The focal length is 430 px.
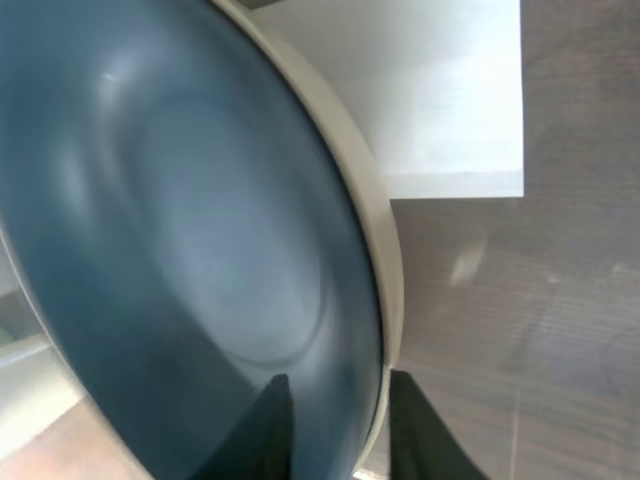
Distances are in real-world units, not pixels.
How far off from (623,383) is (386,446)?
105 millimetres

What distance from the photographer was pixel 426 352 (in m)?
0.173

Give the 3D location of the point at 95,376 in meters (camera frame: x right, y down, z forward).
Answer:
(-0.091, 0.055, 0.176)

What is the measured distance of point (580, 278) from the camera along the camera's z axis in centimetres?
13.3

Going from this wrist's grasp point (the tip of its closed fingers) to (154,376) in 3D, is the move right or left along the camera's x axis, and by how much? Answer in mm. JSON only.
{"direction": "left", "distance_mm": 70}

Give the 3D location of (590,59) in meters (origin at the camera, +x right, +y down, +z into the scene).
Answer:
(0.073, -0.049, 0.113)

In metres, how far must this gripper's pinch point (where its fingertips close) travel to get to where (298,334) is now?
0.064

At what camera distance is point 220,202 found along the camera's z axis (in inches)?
6.29

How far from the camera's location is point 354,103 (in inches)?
5.99

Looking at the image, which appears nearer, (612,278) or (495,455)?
(612,278)

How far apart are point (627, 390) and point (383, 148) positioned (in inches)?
4.47

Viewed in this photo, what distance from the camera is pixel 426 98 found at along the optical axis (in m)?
0.139

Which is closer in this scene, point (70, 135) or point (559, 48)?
point (559, 48)

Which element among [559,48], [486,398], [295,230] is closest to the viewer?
[559,48]

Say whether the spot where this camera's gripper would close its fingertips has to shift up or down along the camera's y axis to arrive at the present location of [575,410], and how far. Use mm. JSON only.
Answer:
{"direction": "down", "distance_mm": 25}

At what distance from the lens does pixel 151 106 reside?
6.22 inches

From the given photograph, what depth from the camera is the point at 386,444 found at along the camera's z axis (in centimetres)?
20.0

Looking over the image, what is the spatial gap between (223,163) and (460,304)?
0.100 m

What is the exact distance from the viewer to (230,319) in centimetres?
17.4

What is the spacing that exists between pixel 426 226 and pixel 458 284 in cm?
2.4

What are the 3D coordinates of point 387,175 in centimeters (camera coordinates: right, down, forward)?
(2.4, -2.3, 15.5)

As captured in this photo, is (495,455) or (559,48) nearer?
(559,48)

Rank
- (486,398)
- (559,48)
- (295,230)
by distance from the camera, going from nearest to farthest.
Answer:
(559,48), (295,230), (486,398)

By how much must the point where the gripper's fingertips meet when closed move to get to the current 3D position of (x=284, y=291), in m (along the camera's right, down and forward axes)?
(-0.015, -0.016, 0.063)

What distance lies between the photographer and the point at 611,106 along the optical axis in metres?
0.114

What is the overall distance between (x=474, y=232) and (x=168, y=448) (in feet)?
0.456
